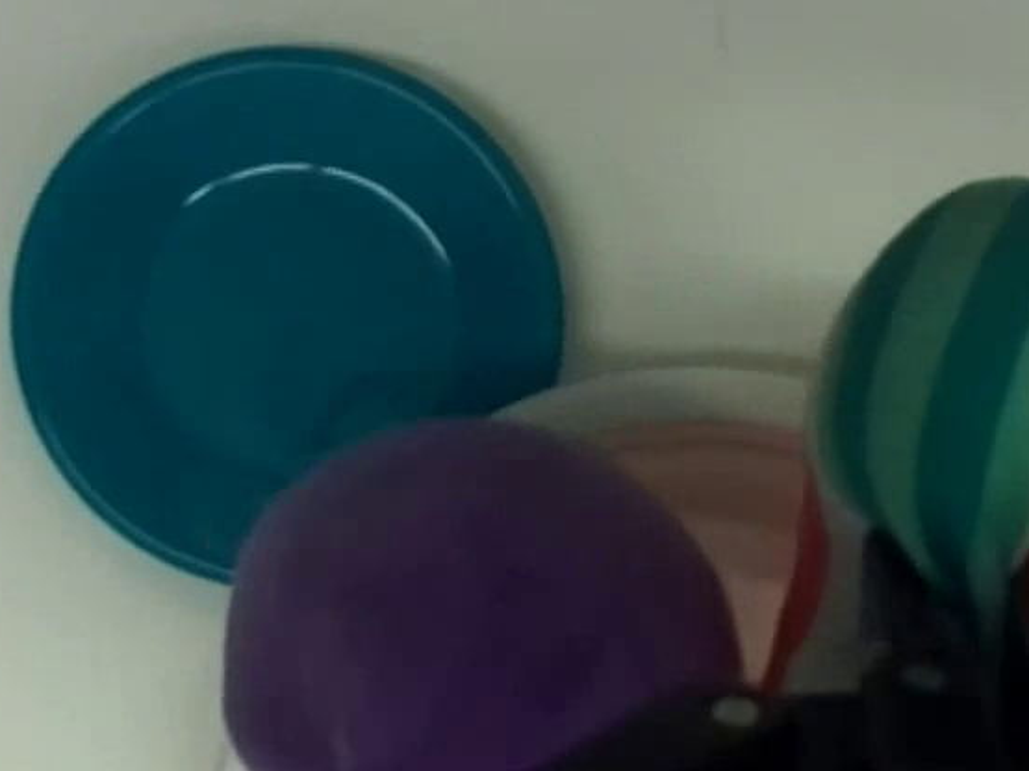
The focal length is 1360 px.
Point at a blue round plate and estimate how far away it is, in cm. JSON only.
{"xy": [238, 277], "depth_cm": 25.5}
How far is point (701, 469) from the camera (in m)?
0.269
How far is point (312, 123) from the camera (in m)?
0.254
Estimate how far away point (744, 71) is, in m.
0.273
